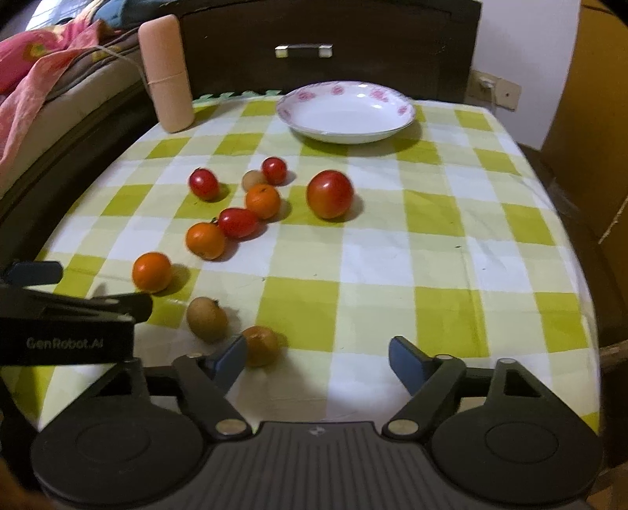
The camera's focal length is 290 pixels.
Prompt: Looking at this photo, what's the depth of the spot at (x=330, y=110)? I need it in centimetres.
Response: It's roughly 37.6 centimetres from the lens.

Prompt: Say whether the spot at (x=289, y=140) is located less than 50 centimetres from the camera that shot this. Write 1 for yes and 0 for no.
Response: 1

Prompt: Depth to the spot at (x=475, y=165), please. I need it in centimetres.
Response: 30.4 centimetres.

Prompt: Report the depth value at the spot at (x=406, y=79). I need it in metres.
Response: Close to 0.389 metres.

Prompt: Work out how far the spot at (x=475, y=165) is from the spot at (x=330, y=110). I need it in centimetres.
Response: 21.5 centimetres

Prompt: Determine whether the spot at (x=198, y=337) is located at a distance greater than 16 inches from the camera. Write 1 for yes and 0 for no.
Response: 0

